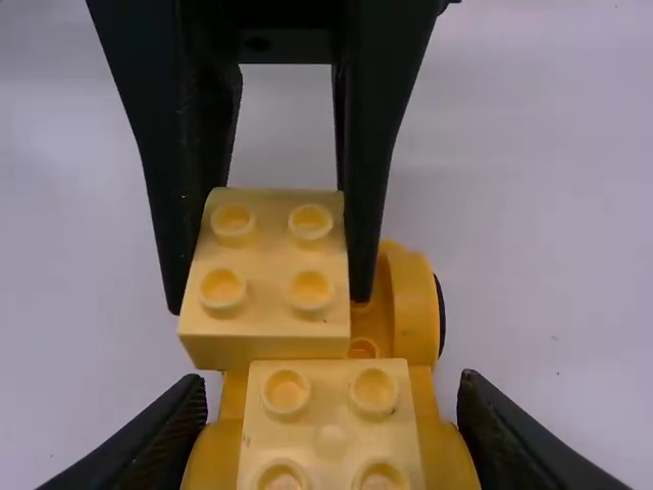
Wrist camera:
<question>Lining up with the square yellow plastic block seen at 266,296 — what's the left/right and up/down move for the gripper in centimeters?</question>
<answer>For a straight-on approach to the square yellow plastic block seen at 266,296, shift the end effector 1.2 cm left and 3.1 cm up.</answer>
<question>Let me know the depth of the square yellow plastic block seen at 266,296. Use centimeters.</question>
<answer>From the viewpoint of this photo, the square yellow plastic block seen at 266,296 is 7.7 cm away.</answer>
